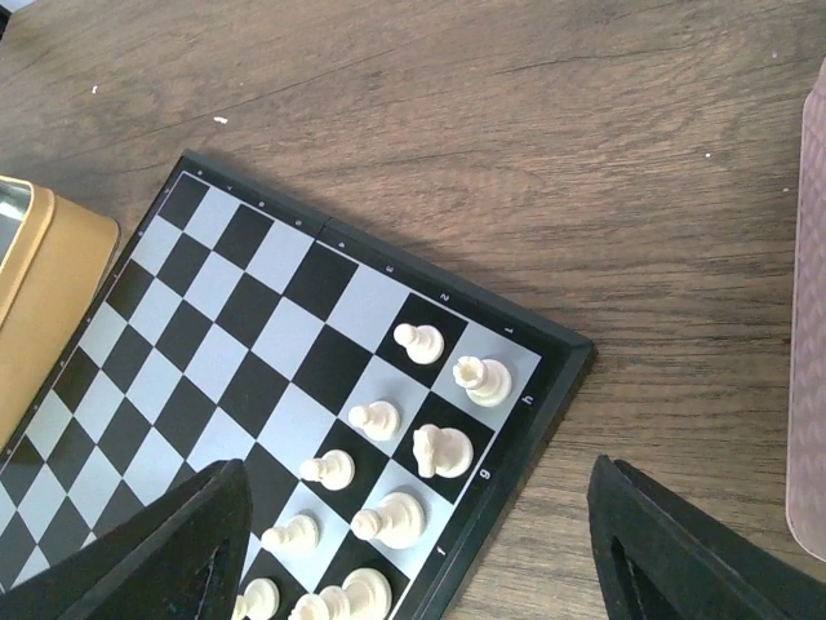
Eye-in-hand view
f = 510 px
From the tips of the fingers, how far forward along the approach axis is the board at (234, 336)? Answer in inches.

6.1 inches

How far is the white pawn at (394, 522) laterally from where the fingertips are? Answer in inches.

0.3 inches to the left

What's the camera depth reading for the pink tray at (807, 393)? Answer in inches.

6.0 inches

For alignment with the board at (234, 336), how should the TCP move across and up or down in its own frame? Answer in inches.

3.7 inches to the left / 2.0 inches down

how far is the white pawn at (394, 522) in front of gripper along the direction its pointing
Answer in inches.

2.4 inches

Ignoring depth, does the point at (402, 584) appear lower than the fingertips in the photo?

yes

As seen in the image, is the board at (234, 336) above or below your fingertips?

above

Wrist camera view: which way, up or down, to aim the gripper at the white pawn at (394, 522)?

down

